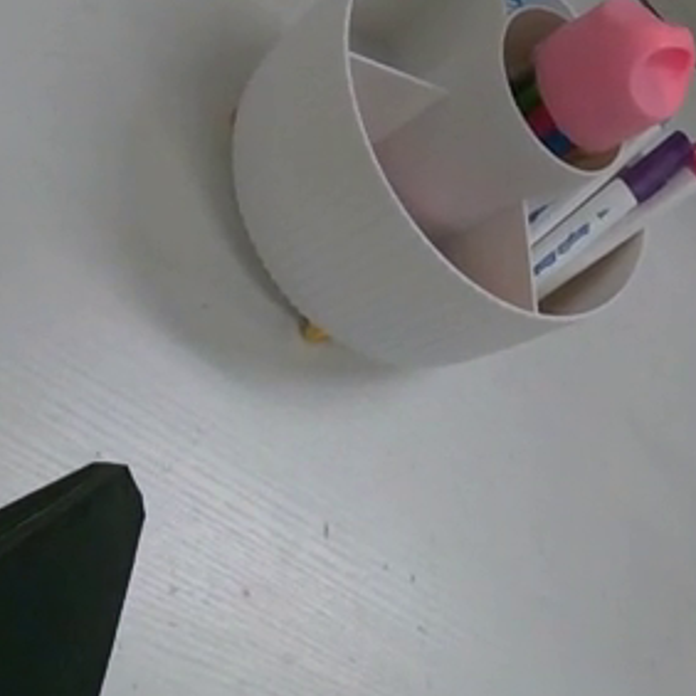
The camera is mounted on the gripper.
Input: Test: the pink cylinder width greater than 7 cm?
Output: no
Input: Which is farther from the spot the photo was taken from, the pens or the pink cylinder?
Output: the pens
